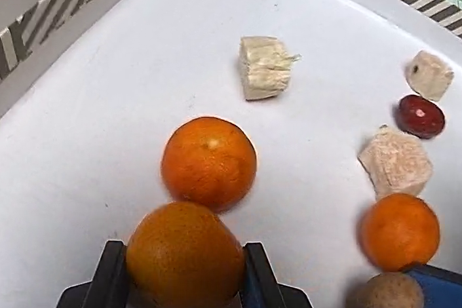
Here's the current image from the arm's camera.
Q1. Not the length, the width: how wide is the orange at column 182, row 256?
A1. approximately 1.3 in

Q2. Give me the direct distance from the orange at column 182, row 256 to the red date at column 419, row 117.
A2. approximately 5.6 in

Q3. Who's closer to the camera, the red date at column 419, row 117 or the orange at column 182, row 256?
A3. the orange

